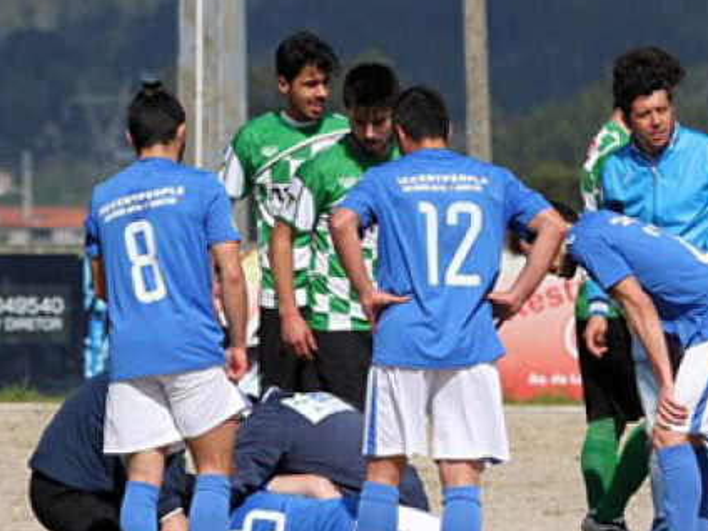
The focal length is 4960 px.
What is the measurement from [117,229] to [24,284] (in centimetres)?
2929

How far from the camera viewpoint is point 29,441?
39764 mm

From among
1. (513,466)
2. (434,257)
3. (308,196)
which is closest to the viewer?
(434,257)

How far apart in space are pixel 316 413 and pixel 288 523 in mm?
794

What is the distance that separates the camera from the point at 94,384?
20965 mm

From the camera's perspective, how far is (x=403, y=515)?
2035 centimetres

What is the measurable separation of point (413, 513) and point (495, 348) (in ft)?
5.01

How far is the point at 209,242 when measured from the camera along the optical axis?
1951cm

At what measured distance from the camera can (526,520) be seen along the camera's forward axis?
92.9 feet

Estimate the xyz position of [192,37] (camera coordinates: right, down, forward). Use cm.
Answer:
(-145, -205, 4462)

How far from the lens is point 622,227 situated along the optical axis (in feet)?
66.9

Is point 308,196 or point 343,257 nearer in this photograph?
point 343,257

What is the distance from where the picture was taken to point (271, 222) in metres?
22.7

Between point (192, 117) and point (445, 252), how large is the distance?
1019 inches

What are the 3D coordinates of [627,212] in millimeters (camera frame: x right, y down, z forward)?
(1198, -231, 21820)

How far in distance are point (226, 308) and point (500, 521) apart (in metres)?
8.66

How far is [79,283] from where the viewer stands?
47.9 metres

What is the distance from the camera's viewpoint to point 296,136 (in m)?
22.9

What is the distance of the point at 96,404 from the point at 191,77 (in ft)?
78.1

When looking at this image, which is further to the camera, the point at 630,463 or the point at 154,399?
the point at 630,463

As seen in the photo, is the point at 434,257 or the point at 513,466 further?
the point at 513,466

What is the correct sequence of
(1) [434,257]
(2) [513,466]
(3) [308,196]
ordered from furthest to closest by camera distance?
(2) [513,466] > (3) [308,196] > (1) [434,257]

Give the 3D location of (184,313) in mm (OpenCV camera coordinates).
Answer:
(-661, 186, 19334)
